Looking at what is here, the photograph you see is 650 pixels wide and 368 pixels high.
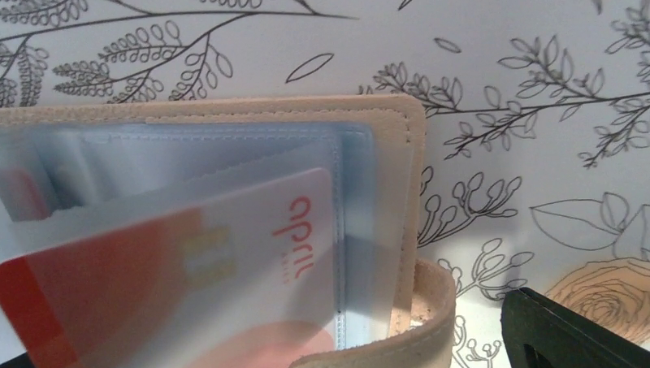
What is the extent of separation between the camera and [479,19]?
6.7cm

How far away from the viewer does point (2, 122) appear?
0.076 meters

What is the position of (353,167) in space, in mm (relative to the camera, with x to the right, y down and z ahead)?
(6, -4, 78)

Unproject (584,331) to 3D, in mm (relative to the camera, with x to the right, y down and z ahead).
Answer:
(50, 28, 66)

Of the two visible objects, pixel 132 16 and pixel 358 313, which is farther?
pixel 358 313

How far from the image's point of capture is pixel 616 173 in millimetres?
80

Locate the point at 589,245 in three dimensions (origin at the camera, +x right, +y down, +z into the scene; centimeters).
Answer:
(6.9, 1.6, 8.9)

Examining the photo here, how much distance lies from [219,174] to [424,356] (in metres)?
0.059

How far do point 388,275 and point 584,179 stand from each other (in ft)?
0.170

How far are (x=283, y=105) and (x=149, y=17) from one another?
1.21 inches

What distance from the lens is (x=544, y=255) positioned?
91 millimetres

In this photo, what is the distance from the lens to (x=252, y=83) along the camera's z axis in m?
0.073

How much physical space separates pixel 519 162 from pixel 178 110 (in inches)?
3.03

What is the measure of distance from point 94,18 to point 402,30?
60 mm

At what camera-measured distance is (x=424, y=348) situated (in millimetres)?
73

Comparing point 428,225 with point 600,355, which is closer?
point 600,355

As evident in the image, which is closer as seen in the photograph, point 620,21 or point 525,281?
point 620,21

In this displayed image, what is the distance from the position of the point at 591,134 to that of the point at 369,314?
0.068 meters

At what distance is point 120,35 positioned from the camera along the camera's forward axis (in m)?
0.070

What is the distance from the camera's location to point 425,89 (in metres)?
0.073

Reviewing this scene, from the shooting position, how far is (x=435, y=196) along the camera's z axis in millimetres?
84
